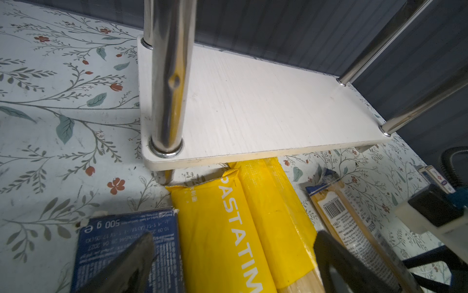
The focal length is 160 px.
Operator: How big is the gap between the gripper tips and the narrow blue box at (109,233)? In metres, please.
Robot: Approx. 0.103 metres
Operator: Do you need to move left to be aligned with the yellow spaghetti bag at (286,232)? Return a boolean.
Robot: False
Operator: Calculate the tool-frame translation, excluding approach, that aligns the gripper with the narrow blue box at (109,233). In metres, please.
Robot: 0.097 metres to the left / 0.026 metres down
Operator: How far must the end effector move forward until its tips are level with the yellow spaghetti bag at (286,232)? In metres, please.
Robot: Approx. 0.066 metres
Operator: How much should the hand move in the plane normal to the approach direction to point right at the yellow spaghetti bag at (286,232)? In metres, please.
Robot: 0.062 metres to the right / 0.083 metres down
